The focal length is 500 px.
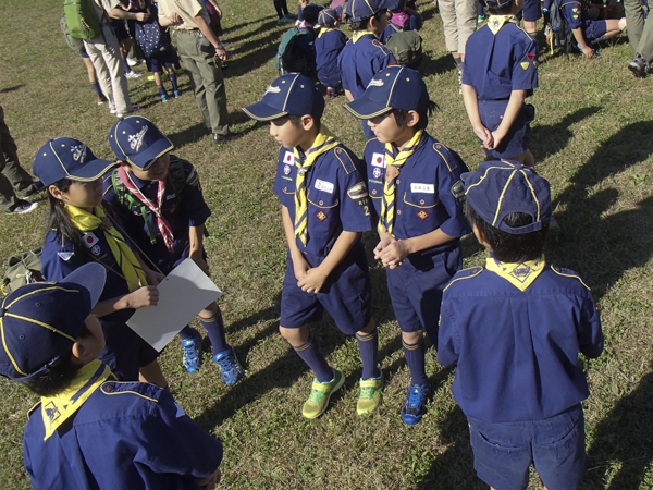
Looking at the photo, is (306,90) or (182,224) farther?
(182,224)

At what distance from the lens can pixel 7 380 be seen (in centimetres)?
423

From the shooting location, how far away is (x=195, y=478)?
1.86 meters

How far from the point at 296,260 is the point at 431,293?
82cm

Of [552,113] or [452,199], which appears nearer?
[452,199]

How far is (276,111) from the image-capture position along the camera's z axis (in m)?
2.68

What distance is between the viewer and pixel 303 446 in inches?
131

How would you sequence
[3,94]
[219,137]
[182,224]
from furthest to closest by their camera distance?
[3,94] → [219,137] → [182,224]

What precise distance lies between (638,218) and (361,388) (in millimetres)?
2879

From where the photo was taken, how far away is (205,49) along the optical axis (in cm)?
706

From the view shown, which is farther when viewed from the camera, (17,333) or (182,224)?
(182,224)

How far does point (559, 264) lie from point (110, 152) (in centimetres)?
699

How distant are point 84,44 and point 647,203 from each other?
8974mm

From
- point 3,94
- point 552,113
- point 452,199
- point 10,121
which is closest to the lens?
point 452,199

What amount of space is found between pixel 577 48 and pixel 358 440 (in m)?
7.08

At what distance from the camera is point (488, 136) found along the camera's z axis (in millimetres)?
4117

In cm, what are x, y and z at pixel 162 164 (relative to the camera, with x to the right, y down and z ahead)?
(-100, -49, 308)

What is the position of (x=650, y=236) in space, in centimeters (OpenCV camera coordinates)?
(267, -7, 416)

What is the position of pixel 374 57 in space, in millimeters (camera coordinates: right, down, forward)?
(470, -1821, 4898)

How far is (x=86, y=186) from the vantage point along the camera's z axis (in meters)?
2.69

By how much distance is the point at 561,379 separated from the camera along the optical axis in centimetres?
191

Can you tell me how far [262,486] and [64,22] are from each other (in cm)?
903

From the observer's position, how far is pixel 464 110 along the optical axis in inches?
273
